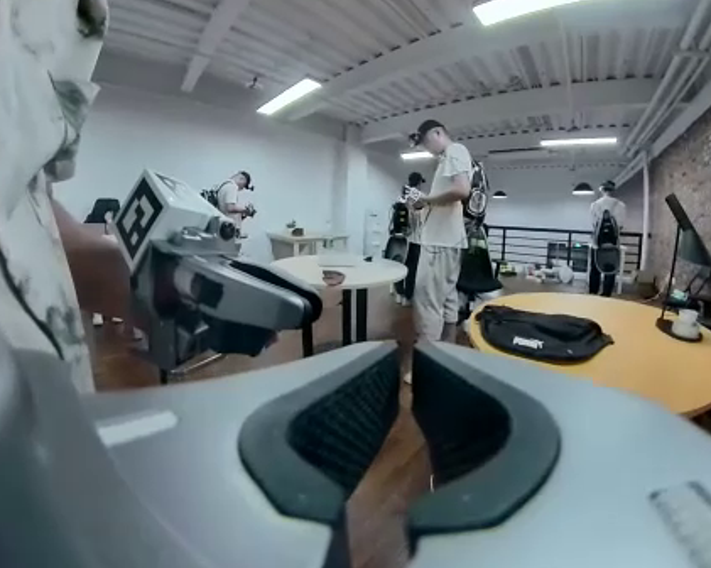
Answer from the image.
Query: I'd like the distance from the camera to the bag located at (542, 335).
Result: 0.65 meters.
